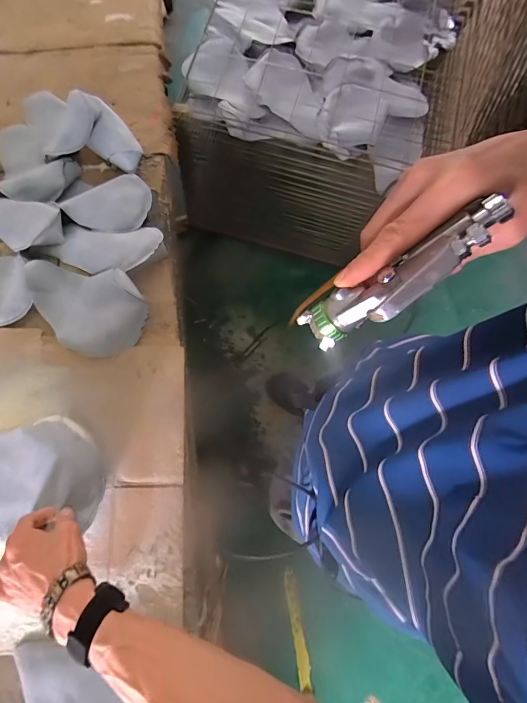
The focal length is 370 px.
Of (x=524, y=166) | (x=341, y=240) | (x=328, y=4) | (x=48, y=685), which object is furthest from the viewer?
(x=341, y=240)

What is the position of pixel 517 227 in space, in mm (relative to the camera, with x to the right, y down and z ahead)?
(150, -80, 245)

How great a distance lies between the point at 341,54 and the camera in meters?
0.929

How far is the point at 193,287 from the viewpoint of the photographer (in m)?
1.501

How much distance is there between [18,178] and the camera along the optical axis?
0.699 meters

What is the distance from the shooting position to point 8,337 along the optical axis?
2.063 feet

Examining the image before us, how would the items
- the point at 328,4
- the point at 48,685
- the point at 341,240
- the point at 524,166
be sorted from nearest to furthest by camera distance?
the point at 524,166
the point at 48,685
the point at 328,4
the point at 341,240

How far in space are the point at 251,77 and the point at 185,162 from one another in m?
0.298

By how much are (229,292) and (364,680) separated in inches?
55.23

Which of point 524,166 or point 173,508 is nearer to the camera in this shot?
point 524,166

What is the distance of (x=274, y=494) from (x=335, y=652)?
41.68 inches

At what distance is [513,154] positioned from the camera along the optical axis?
9.12 inches

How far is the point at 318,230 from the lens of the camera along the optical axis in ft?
4.187

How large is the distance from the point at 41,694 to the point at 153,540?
0.789ft

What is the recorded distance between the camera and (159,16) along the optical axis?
3.044 feet

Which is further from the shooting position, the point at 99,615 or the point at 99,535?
the point at 99,535

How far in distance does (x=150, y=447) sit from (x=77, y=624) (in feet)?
1.059

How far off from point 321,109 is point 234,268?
0.763 m

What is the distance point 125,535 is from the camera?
641mm

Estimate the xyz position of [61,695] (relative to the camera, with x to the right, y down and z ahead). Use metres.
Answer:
(-0.301, 0.484, 0.548)

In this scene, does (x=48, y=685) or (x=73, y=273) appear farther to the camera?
(x=73, y=273)

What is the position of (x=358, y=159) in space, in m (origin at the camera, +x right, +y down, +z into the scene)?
(0.226, -0.500, 0.927)

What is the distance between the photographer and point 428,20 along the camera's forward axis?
3.412 ft
